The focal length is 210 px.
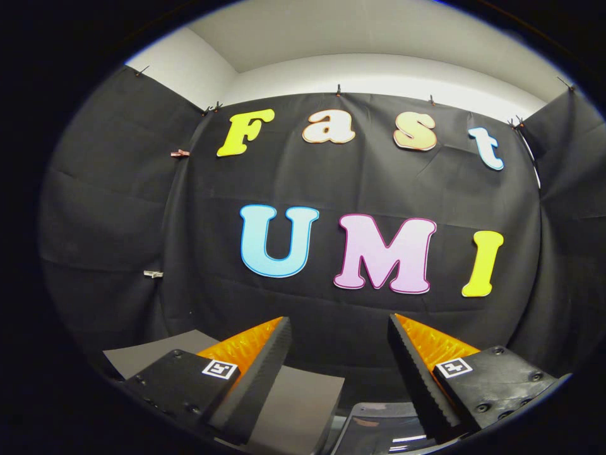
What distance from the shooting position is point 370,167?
28.87 inches

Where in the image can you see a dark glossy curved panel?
(383, 430)

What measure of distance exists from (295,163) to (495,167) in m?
0.904

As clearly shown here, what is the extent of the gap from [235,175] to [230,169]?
0.053 metres

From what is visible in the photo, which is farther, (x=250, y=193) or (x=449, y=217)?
(x=250, y=193)

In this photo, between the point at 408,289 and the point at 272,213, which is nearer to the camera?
the point at 408,289

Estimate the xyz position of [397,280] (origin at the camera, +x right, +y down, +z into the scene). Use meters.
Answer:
(0.332, 0.220, 0.660)

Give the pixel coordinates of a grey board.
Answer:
(302, 405)

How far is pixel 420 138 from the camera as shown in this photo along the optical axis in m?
0.695

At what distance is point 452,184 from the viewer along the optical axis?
0.642 m

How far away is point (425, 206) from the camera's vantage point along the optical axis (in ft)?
2.177

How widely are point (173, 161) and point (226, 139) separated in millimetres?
331

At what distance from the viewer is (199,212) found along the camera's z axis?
0.897 metres

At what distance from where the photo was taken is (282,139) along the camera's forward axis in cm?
83.7

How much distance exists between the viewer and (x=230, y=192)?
86.3 cm

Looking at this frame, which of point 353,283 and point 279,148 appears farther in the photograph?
point 279,148

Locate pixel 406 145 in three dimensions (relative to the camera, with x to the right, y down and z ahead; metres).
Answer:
(0.402, -0.393, 0.707)

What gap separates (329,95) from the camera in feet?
2.692

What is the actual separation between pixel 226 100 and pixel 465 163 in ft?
4.509
